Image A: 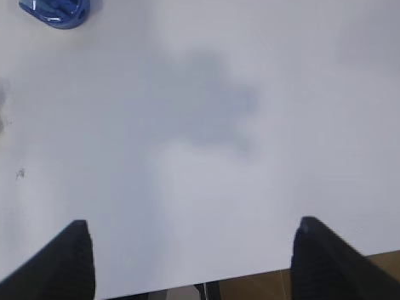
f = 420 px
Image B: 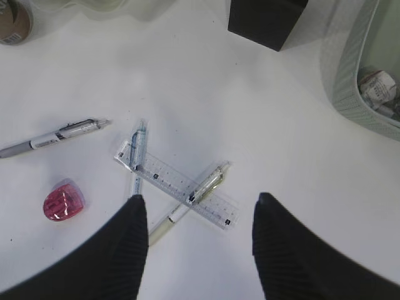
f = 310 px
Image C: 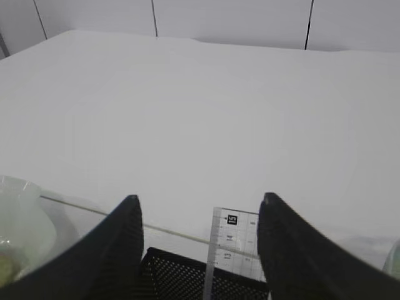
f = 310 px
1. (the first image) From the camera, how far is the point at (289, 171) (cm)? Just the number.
28.4
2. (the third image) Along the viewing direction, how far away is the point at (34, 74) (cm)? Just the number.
68.2
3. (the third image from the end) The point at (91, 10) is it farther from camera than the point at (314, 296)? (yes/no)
Yes.
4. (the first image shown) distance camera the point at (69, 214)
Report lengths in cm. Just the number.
28.9
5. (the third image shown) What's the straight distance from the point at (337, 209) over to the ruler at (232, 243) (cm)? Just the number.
22.0
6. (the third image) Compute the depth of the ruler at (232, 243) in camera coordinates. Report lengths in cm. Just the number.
15.9
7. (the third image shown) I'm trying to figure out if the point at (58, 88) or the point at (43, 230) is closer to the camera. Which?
point at (43, 230)
